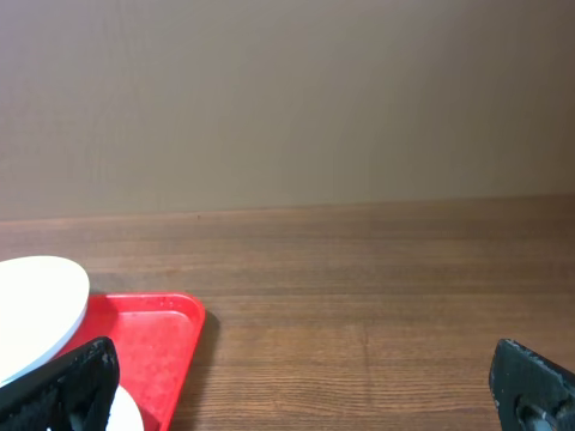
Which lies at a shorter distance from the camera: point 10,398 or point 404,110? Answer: Point 10,398
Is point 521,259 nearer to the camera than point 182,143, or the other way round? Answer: Point 521,259
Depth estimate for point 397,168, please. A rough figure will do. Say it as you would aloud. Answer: Twenty-four inches
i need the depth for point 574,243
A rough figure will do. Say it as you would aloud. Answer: Nineteen inches
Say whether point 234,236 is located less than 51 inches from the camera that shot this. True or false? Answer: True
